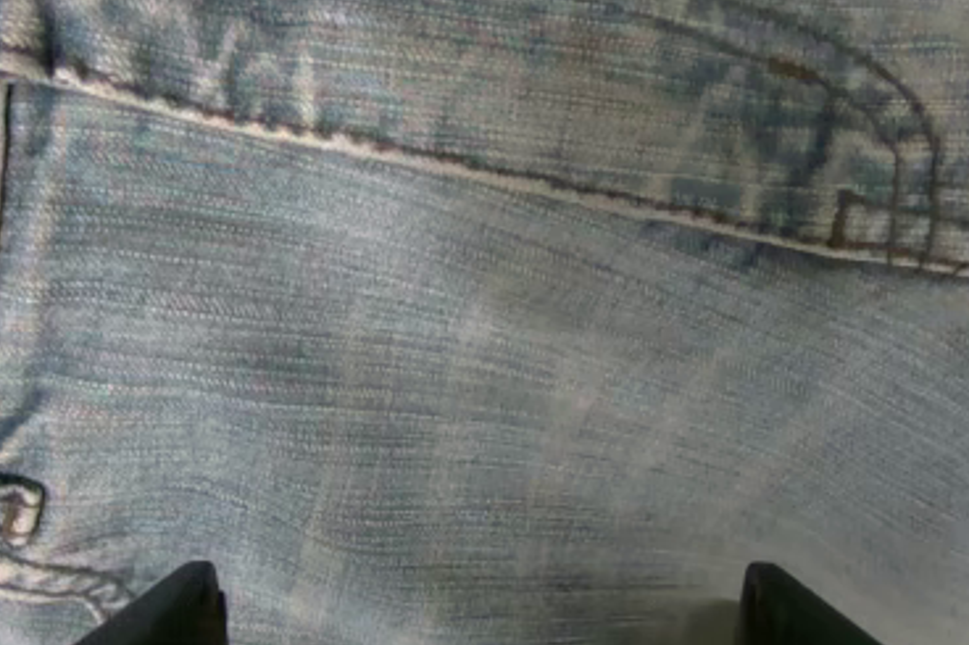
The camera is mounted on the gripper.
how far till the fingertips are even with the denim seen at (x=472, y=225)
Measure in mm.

Something like 108mm.

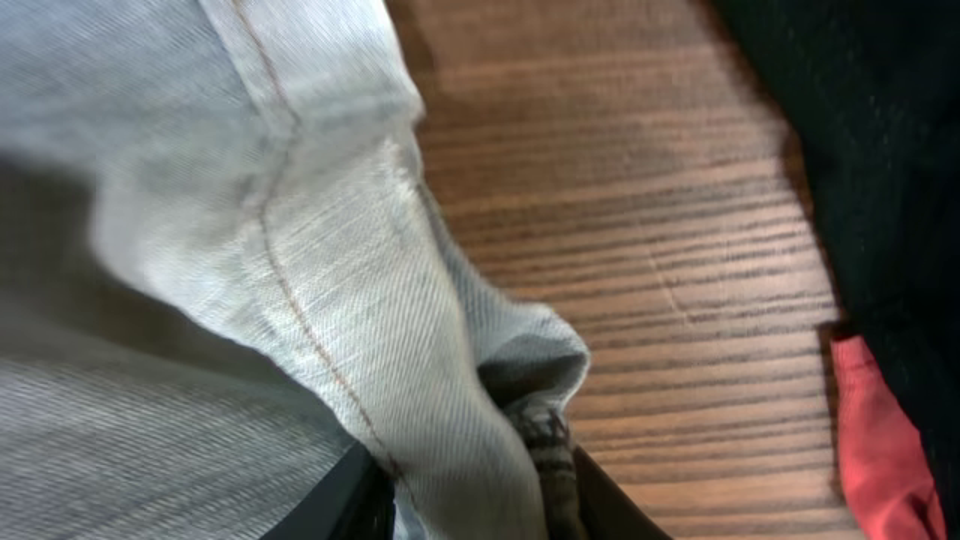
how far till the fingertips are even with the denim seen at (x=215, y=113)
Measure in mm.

Something like 33mm.

